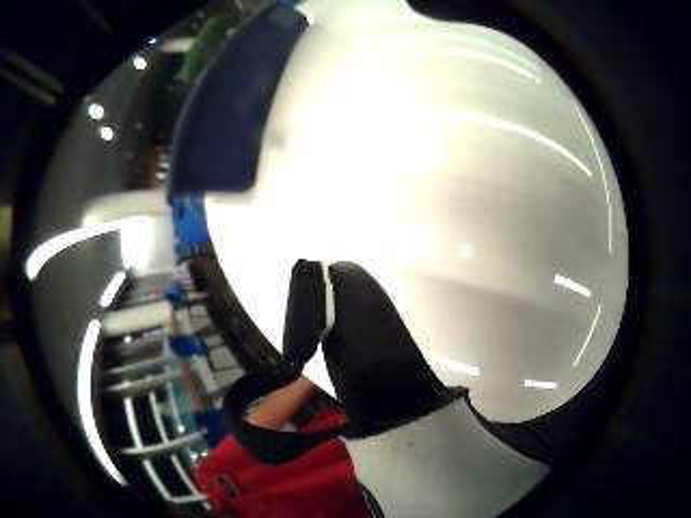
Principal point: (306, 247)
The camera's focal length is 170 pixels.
Q: Going by depth from the camera, is point <271, 260> the nearer one relative to point <346, 143>?
A: no
Q: Estimate the distance from the camera to point <361, 113>. Round it. Say it as you would aloud.
A: ten centimetres
Q: Tell me: point <236, 225> or point <391, 186>, which is nearer the camera?
A: point <391, 186>
Q: Give me the depth of point <432, 130>. Round it. Say it as you would aloud.
A: eight centimetres
Q: How far back from the lens is point <262, 121>? Round it. Say it as you would aloud.
A: seventeen centimetres
Q: Measure how far point <361, 113> and point <262, 121> are from each other. Round it. Say it as you would aloud.
A: twelve centimetres
Q: what's the real distance point <271, 260> to point <432, 130>
Round it. Say it as you would aloud.
A: nineteen centimetres
